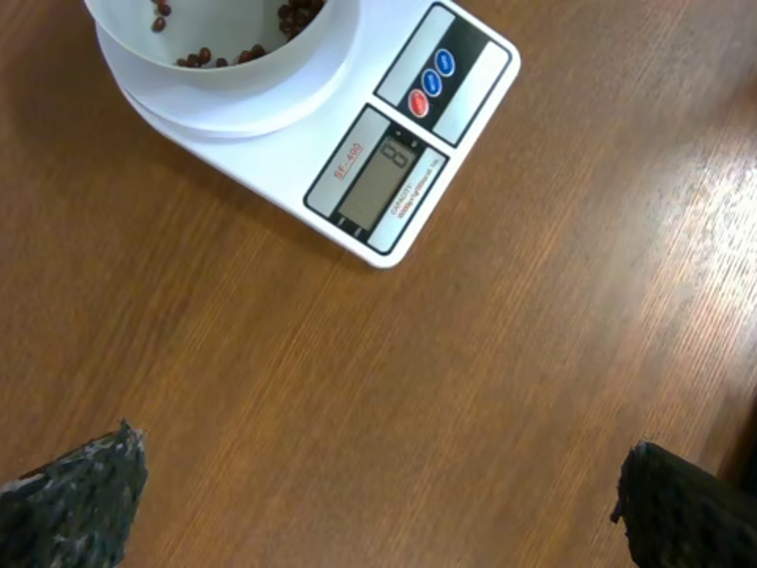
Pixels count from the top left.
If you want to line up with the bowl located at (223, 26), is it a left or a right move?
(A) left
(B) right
A
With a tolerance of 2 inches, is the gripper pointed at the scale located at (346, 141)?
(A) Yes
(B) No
A
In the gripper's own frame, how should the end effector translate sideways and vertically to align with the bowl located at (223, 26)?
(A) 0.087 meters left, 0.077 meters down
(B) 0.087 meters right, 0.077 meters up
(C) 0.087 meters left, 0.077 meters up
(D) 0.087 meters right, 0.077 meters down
C
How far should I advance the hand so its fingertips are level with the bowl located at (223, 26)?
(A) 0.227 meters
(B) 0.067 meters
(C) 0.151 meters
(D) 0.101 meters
A
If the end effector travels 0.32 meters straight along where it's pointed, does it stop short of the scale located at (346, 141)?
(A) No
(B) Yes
A
